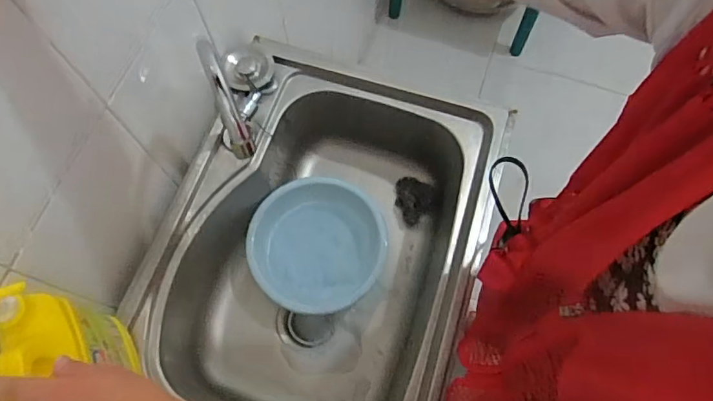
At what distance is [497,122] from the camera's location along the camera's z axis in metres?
0.79

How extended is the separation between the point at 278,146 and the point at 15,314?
46.6 centimetres

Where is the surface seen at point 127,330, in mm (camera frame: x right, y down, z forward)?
(-292, 165, 651)

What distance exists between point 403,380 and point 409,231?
249 mm

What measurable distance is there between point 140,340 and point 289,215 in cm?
31.0

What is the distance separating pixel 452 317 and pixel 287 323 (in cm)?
29.3

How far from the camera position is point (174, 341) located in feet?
2.64

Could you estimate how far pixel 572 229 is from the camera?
1.150 feet

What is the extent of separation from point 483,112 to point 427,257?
26.4cm

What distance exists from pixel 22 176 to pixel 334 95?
1.515 feet

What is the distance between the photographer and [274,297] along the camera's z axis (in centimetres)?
80.8

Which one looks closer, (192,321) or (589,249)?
(589,249)

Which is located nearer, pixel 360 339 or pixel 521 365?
pixel 521 365

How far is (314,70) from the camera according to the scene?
0.83 metres

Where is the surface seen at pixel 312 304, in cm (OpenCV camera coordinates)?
(-6.9, 16.1, 79.5)

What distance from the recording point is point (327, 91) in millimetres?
831

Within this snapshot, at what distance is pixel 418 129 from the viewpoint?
33.11 inches

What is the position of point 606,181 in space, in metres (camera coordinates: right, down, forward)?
(0.158, -0.012, 0.324)

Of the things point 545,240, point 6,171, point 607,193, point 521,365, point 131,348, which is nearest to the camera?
point 607,193

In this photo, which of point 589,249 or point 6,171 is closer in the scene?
point 589,249

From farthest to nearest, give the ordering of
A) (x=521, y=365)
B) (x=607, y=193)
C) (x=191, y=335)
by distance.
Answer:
(x=191, y=335)
(x=521, y=365)
(x=607, y=193)

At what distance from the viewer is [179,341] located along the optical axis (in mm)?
808

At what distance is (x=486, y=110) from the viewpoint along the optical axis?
78.9 centimetres
